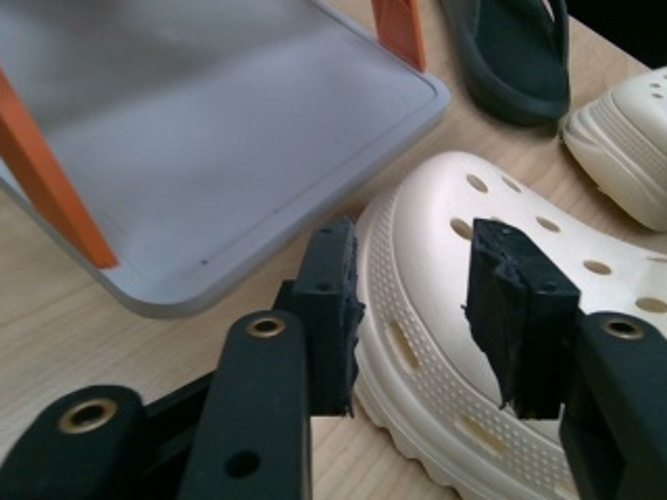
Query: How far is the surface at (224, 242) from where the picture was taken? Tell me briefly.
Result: About 195 millimetres.
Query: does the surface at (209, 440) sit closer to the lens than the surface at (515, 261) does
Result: yes
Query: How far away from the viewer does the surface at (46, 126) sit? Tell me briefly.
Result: 207 millimetres, roughly.
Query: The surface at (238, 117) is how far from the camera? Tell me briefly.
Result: 240 millimetres.
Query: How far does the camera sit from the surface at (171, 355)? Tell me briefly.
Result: 172 millimetres from the camera.
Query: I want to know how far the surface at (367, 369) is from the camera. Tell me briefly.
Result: Close to 160 millimetres.
